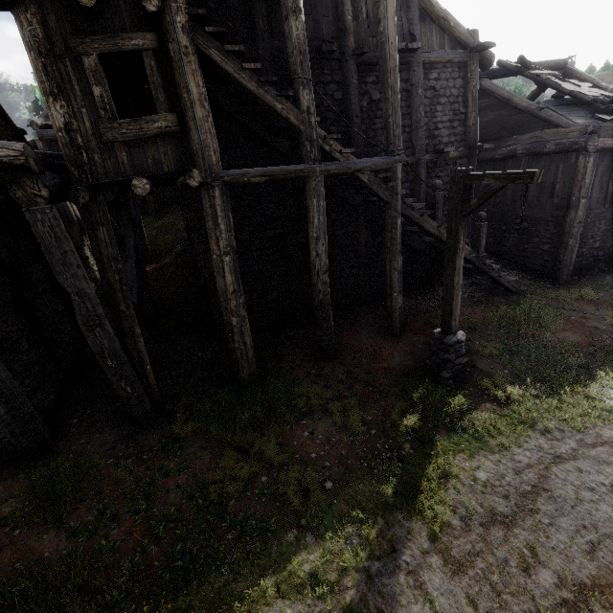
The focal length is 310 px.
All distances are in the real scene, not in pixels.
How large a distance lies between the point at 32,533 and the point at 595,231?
60.8 feet

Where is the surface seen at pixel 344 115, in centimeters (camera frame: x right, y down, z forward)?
(113, -573, 919)

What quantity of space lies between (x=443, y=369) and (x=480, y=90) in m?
13.4

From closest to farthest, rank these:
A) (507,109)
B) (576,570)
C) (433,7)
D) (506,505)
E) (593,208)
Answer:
(576,570), (506,505), (433,7), (593,208), (507,109)

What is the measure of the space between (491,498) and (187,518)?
15.6ft

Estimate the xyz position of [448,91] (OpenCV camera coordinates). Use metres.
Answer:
(4.77, -7.21, 10.28)

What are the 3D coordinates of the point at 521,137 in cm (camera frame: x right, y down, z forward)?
(876, -689, 1249)

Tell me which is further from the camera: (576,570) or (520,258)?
(520,258)

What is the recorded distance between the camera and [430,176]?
36.0 ft

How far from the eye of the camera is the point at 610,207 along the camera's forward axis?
12008 mm

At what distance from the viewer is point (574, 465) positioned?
5.08 meters

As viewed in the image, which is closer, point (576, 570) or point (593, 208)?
point (576, 570)

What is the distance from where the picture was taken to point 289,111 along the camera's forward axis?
652 cm

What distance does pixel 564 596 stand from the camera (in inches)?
143

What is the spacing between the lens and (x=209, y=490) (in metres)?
5.20

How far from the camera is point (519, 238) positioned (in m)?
13.2

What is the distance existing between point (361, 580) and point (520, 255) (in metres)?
13.9

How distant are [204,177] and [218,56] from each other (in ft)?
7.16

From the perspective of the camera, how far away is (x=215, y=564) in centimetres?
419

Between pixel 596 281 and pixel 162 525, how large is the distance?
15780 millimetres

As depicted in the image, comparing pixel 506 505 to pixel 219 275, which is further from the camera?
pixel 219 275

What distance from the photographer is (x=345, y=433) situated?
20.6ft

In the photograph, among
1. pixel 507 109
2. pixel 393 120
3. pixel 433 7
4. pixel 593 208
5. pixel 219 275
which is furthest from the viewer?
pixel 507 109
